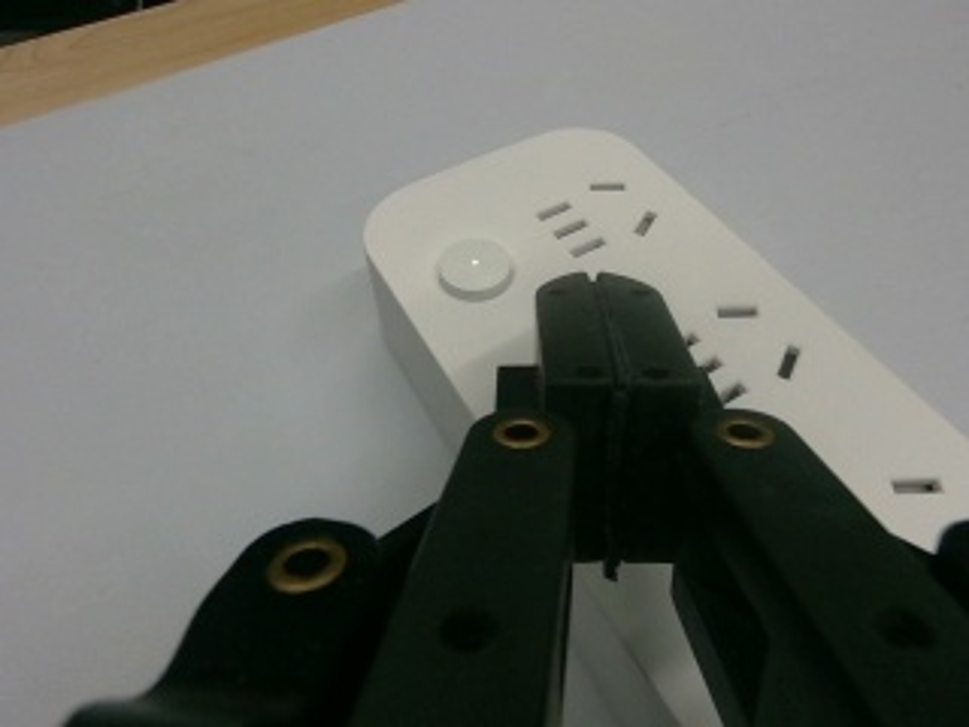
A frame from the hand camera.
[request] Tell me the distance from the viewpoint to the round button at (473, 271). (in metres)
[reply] 0.129m
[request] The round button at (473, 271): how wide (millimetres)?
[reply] 14mm
